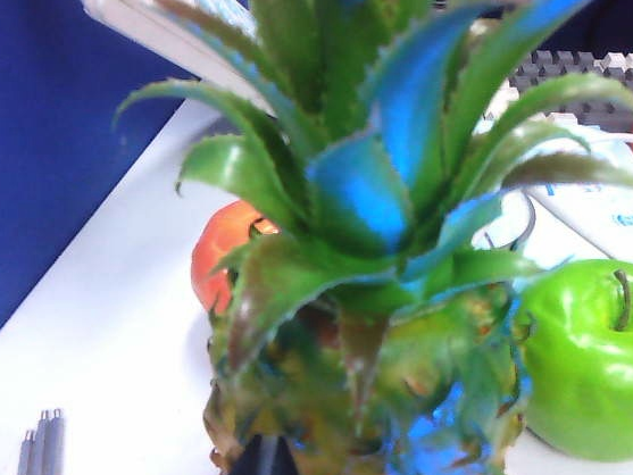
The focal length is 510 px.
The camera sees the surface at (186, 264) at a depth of 31.3 cm.
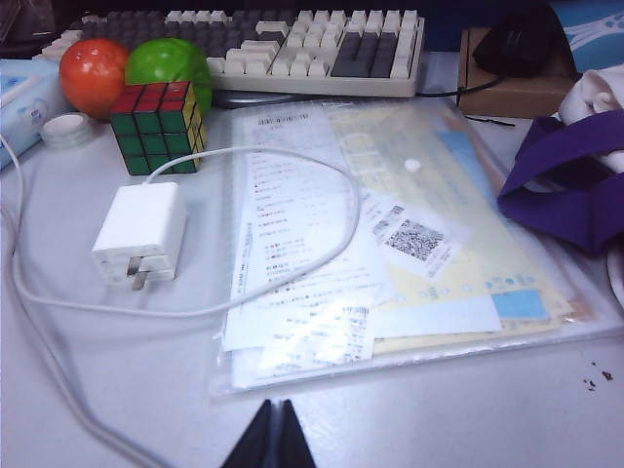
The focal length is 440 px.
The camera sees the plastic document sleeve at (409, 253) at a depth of 27.7 cm.
